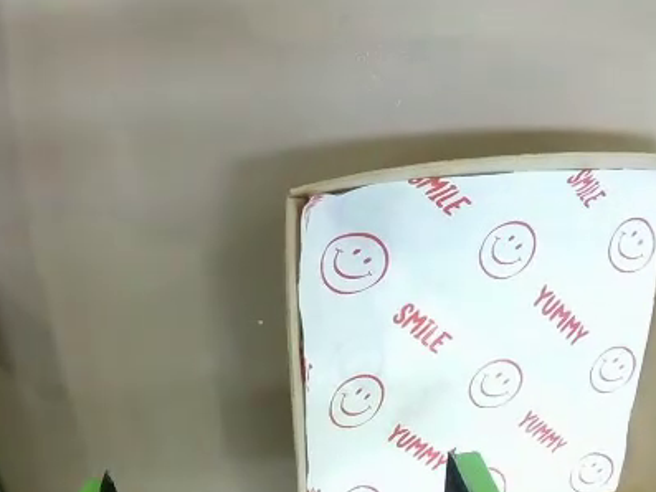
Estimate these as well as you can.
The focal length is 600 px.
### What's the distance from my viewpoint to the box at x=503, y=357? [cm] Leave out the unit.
17.5

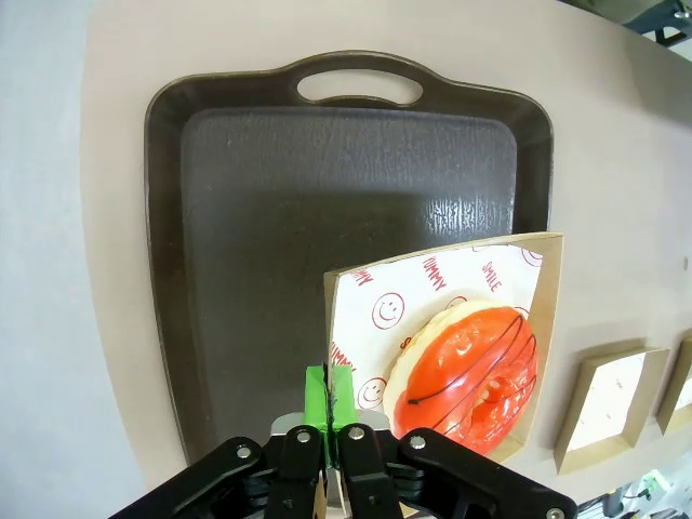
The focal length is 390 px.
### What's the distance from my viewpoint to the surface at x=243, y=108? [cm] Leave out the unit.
25.2

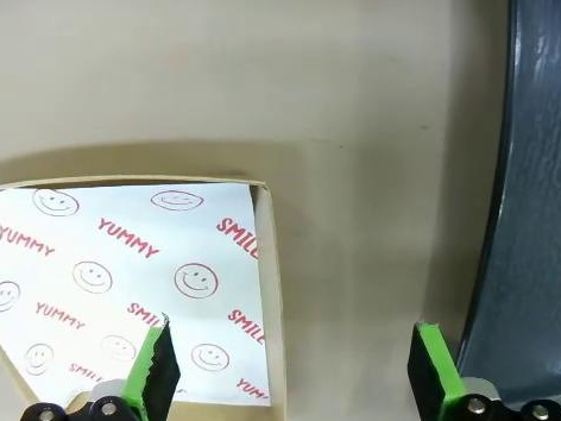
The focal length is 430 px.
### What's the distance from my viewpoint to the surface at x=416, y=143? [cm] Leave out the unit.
14.3

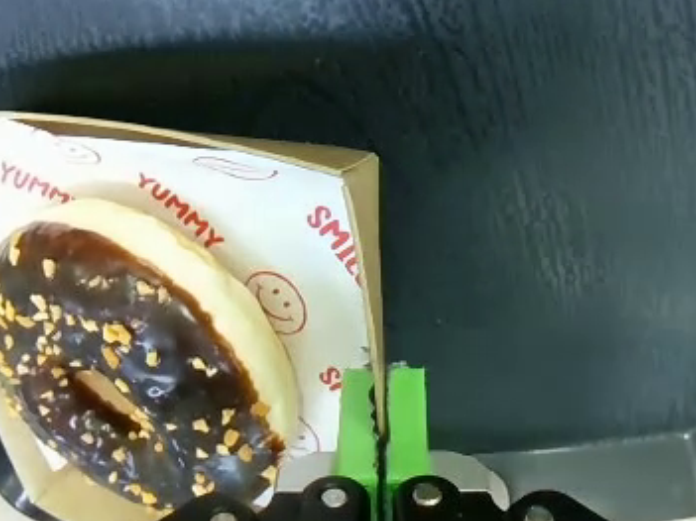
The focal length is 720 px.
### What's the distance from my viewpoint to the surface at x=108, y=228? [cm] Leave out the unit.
13.6

